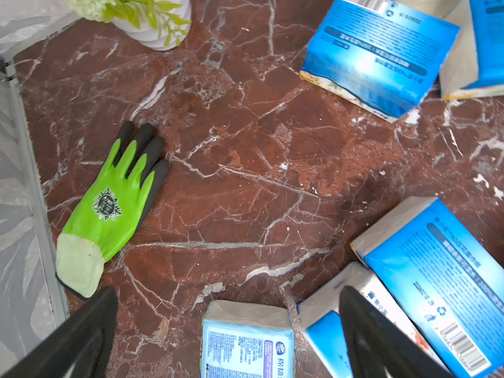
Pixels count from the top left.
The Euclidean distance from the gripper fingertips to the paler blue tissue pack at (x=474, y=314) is 25.6 centimeters.
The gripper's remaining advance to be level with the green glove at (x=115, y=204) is 21.7 centimeters.
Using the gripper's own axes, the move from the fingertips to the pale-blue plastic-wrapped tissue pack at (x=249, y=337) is 2.0 centimeters to the right, 17.8 centimeters down and 8.5 centimeters forward.
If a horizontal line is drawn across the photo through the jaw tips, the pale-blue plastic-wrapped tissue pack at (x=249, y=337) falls below it.
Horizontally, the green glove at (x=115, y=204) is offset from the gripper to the left.
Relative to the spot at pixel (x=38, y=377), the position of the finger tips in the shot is higher.
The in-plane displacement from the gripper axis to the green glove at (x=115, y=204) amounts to 16.4 centimeters to the left and 11.2 centimeters down.
